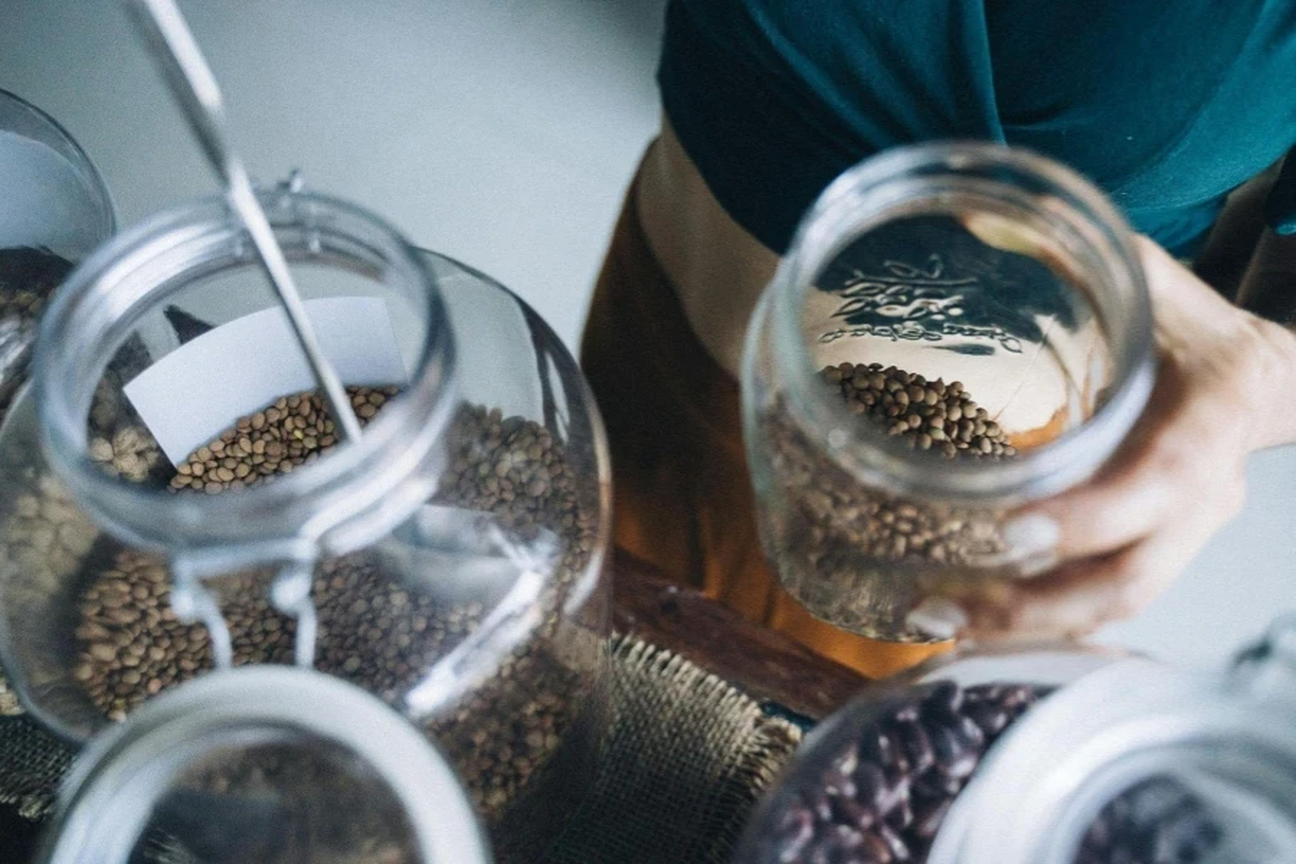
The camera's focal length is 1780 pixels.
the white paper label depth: 53.8 centimetres
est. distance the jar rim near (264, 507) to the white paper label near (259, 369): 13.6 centimetres
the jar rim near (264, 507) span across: 10.1 centimetres
